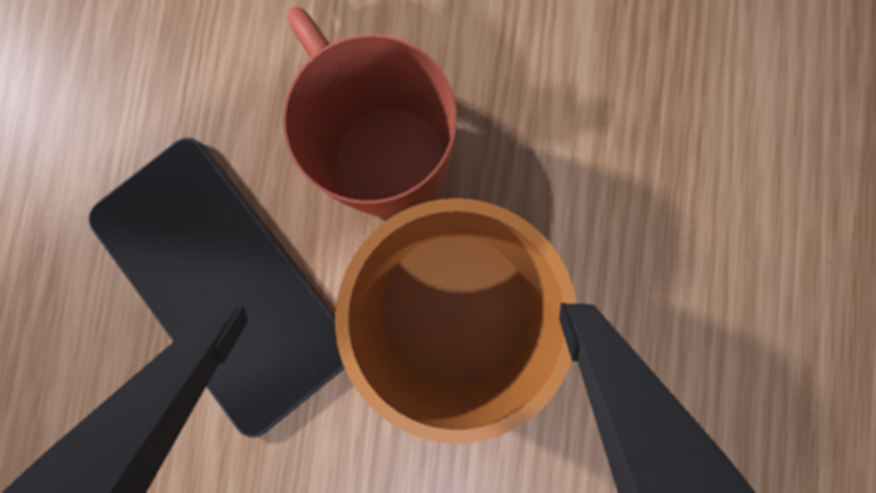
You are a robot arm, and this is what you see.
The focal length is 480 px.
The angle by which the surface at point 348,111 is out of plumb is 6 deg.
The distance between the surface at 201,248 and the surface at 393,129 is 125 mm.
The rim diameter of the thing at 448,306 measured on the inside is 82 mm.
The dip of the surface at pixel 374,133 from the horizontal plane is 0 deg.
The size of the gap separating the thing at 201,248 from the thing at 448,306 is 12 mm.
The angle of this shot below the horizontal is 84 deg.
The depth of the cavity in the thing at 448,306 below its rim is 79 mm.
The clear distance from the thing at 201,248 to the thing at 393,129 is 45 mm.
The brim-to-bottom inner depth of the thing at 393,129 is 69 mm.
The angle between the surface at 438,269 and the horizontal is 0 deg.
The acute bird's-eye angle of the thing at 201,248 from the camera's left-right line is 51 deg.
